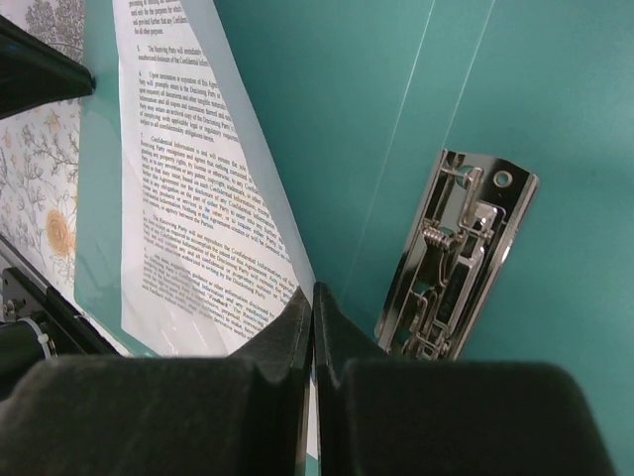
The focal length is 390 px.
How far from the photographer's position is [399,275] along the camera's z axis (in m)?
0.158

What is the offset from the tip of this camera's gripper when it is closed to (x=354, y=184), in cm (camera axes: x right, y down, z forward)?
(1.7, -4.4, 1.7)

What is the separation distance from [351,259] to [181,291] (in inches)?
4.68

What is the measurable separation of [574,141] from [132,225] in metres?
0.246

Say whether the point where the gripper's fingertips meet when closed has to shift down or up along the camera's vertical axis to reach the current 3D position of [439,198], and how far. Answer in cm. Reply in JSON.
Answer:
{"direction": "up", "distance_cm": 3.5}

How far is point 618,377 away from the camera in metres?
0.126

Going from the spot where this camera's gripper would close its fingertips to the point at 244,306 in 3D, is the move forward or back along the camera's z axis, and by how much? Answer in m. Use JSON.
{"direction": "forward", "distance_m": 0.057}

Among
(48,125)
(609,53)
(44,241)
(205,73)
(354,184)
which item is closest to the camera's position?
(609,53)

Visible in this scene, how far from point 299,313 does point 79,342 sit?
1.029 ft

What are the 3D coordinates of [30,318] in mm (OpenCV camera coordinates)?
(-260, 69, 348)

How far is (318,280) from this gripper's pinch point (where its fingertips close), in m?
0.036

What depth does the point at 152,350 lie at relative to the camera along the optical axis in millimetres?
272

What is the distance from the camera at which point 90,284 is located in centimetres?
30.7

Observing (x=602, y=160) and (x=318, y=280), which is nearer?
(x=602, y=160)

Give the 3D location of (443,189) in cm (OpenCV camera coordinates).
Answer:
(4.7, -1.9, 14.4)

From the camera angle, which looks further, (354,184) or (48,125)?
(48,125)

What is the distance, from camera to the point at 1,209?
1.257 feet

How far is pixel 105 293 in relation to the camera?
29.6cm

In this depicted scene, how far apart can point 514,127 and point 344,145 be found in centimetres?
6.6

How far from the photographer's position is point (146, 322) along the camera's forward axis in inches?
10.66

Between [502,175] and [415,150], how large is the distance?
3.3 centimetres

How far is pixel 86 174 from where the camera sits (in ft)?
0.930

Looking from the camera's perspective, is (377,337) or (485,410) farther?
(377,337)

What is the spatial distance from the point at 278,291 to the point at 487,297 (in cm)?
9.4

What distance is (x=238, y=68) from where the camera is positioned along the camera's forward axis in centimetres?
19.0

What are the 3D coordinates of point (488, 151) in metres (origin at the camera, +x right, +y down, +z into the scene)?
(0.060, -0.032, 0.136)

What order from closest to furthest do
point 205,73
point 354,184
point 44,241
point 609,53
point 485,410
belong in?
1. point 485,410
2. point 609,53
3. point 354,184
4. point 205,73
5. point 44,241
